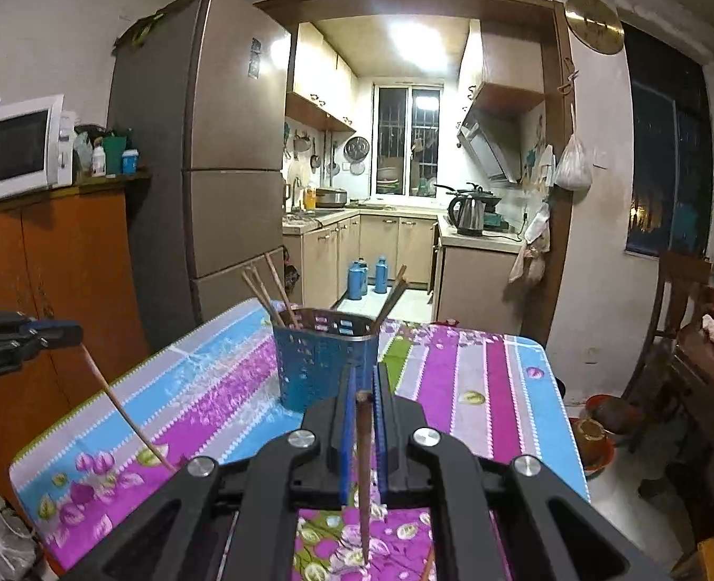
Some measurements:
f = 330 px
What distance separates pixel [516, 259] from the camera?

About 153 centimetres

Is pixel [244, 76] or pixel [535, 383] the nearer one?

Pixel [535, 383]

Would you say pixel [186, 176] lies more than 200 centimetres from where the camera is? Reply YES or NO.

NO

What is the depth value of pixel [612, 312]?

About 129 centimetres

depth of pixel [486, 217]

About 208 centimetres

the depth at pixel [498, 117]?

About 193 centimetres

